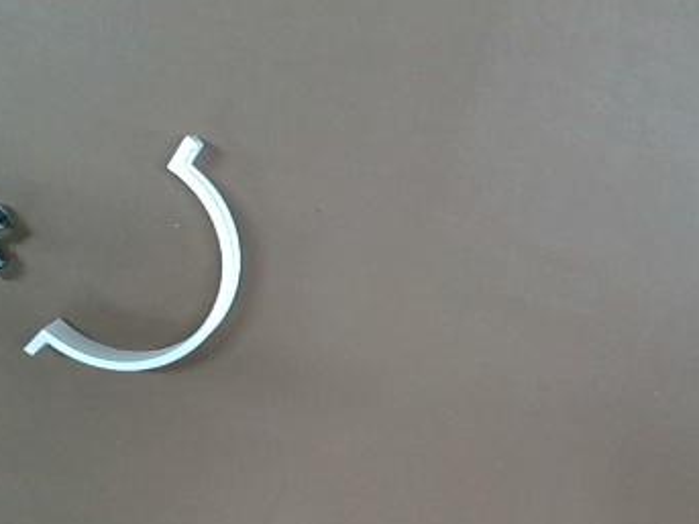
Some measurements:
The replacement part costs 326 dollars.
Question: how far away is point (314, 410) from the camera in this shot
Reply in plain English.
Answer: The distance between the lens and point (314, 410) is 59.1 centimetres.

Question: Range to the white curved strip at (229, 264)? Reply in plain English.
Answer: The depth of the white curved strip at (229, 264) is 56.7 centimetres.

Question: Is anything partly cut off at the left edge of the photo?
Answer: Yes, something dark and shiny.

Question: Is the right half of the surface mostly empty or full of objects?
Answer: Mostly empty.

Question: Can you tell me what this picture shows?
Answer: A white, C-shaped strip with bent ends lies on a plain brownish surface, with small dark, shiny parts just visible at the left edge.

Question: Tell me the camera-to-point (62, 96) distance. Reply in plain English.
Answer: From the viewpoint of this photo, point (62, 96) is 57.1 centimetres away.

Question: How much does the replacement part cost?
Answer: 326 dollars.

